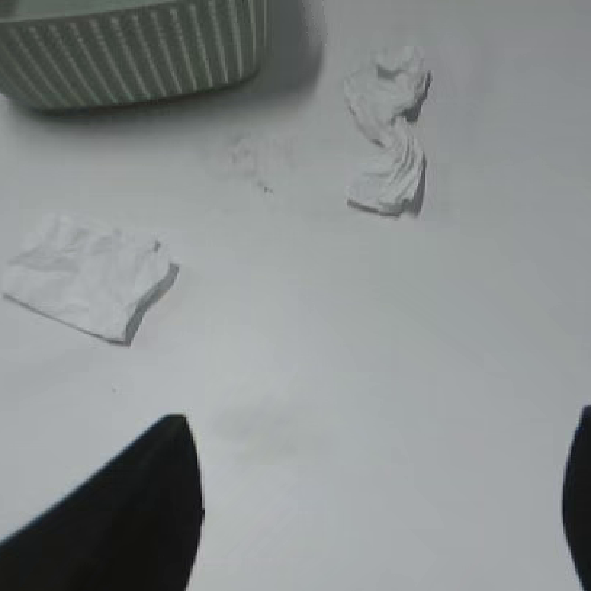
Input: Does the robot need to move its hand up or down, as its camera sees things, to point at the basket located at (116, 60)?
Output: I'd say up.
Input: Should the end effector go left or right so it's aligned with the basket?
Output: Hmm, left.
